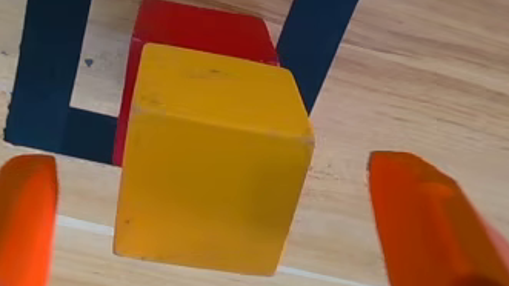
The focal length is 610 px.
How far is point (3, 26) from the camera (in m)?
0.20
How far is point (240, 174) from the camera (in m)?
0.13
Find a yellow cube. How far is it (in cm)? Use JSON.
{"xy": [219, 142], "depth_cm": 12.6}
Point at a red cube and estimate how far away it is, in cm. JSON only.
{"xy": [171, 23], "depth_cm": 17.6}
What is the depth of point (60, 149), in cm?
22.0
